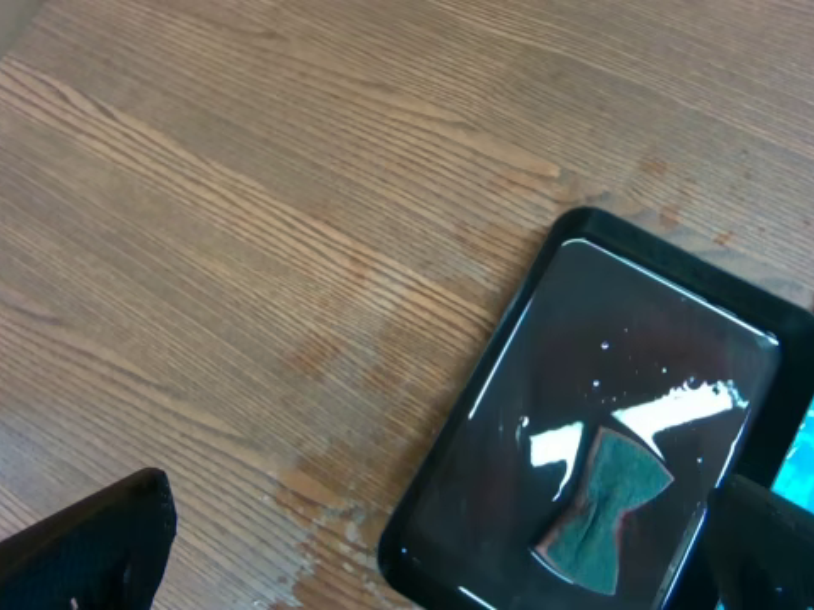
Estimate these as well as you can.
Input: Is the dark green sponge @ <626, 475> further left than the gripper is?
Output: nope
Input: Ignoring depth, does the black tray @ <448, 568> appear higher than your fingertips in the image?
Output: nope
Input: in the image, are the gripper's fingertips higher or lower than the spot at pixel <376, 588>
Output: higher
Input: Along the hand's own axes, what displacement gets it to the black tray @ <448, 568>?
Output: right 0.005 m, down 0.240 m, forward 0.176 m
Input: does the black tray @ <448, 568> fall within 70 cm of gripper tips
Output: yep
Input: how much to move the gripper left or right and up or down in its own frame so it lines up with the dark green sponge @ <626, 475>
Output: right 0.122 m, down 0.188 m
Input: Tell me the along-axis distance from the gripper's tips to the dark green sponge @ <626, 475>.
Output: about 0.206 m
